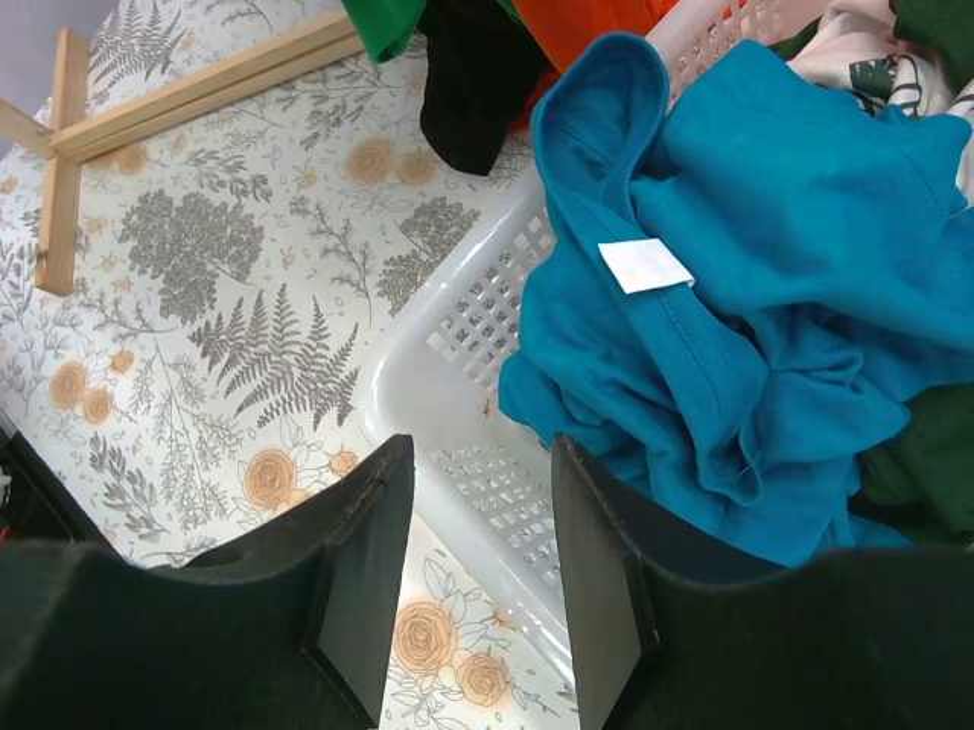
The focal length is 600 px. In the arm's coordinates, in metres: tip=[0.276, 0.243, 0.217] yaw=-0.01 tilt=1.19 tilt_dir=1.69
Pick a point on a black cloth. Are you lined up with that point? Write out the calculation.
Black cloth: at (489, 64)
Spot straight below the gripper: (596, 506)
Error right in the image ≈ -0.049 m
Error up in the image ≈ 0.277 m
Image right, in the arm's axes = (cos(yaw), sin(yaw)) = (cos(-0.01), sin(-0.01)) = (1.000, -0.010)
Image up, in the arm's axes = (-sin(yaw), cos(yaw)) = (0.010, 1.000)
Move = error right × image right + error up × image up = -0.049 × (1.000, -0.010) + 0.277 × (0.010, 1.000) = (-0.046, 0.277) m
New position = tip + move = (0.276, 0.243) + (-0.046, 0.277) = (0.230, 0.520) m
Distance to move = √((-0.046)² + 0.277²) = 0.281 m
Lined up (within 0.02 m)? 0.281 ≥ 0.02, so no
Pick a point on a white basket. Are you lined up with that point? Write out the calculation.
White basket: at (428, 384)
Spot straight below the gripper: (596, 506)
Error right in the image ≈ -0.069 m
Error up in the image ≈ 0.054 m
Image right, in the arm's axes = (cos(yaw), sin(yaw)) = (cos(-0.01), sin(-0.01)) = (1.000, -0.010)
Image up, in the arm's axes = (-sin(yaw), cos(yaw)) = (0.010, 1.000)
Move = error right × image right + error up × image up = -0.069 × (1.000, -0.010) + 0.054 × (0.010, 1.000) = (-0.068, 0.055) m
New position = tip + move = (0.276, 0.243) + (-0.068, 0.055) = (0.208, 0.298) m
Distance to move = √((-0.068)² + 0.055²) = 0.087 m
Lined up (within 0.02 m)? 0.087 ≥ 0.02, so no
